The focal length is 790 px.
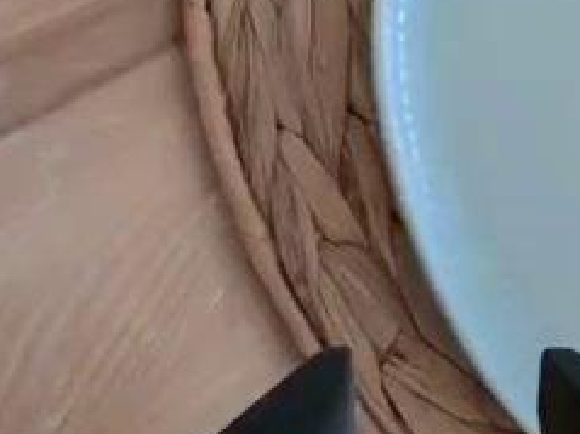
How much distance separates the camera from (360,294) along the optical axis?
0.662ft

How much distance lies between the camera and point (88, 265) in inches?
7.23

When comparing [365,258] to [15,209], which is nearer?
[15,209]

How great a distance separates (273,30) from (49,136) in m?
0.063

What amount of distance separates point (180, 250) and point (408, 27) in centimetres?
8.4

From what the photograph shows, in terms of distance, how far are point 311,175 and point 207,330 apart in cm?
4.7

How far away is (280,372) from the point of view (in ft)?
0.648

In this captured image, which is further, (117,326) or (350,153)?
(350,153)

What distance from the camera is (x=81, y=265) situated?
183mm

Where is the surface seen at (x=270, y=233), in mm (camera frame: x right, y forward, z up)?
(-4, 197, -4)

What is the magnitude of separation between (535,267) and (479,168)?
0.111ft

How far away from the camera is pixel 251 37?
0.207 metres

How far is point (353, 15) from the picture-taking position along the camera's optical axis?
0.221 metres

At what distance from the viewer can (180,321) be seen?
189 mm

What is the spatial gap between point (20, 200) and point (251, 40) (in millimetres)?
70

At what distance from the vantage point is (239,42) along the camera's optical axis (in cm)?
20.6

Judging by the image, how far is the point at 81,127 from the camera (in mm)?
190

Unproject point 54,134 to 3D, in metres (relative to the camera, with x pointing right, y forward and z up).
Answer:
(-0.053, 0.187, 0.018)

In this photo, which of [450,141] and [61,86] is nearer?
[61,86]

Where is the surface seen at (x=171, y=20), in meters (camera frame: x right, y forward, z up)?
(-0.029, 0.206, 0.049)

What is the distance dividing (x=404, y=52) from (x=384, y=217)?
0.044m
